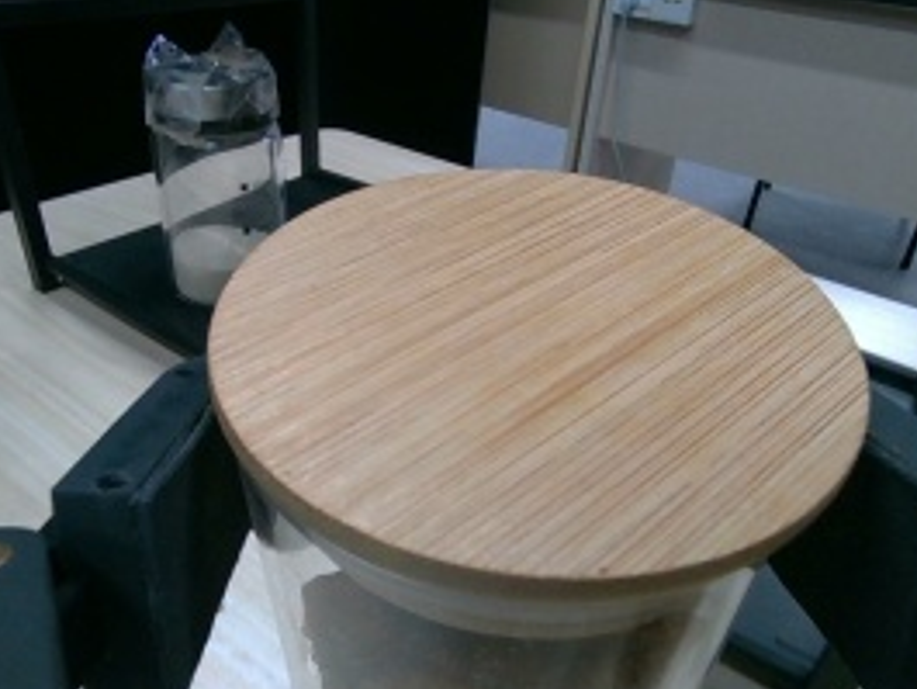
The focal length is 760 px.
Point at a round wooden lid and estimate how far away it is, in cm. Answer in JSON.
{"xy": [538, 375], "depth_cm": 7.1}
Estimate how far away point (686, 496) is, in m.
0.061
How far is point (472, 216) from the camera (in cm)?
9.3
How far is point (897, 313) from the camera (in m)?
0.429
